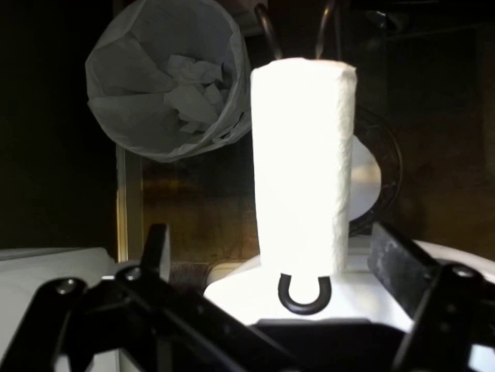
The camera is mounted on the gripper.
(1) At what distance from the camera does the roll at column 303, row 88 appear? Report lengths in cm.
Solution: 21.7 cm.
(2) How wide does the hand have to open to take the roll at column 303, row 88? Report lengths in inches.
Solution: roughly 2.2 in
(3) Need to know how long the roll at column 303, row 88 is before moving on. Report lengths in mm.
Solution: Roughly 126 mm at its longest.
